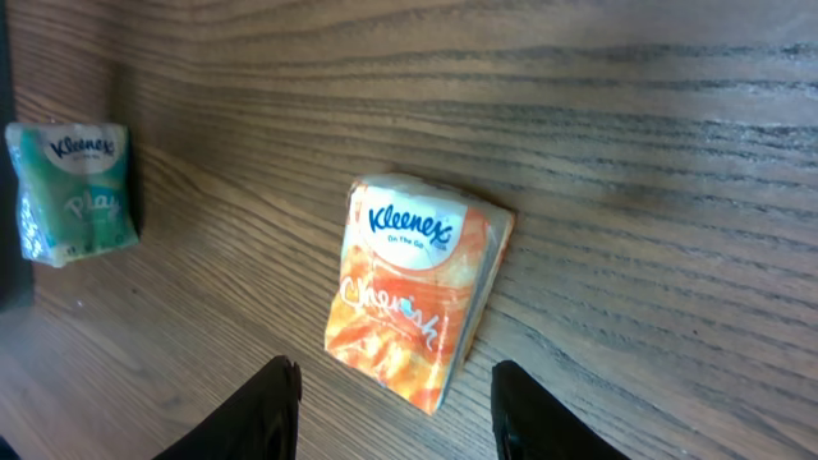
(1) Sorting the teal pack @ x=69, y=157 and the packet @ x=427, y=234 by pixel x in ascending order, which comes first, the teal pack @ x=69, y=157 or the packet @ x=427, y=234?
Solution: the teal pack
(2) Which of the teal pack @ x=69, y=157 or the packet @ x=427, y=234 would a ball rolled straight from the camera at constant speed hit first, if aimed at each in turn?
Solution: the packet
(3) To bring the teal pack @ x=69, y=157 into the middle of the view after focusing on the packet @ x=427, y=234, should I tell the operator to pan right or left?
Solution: left
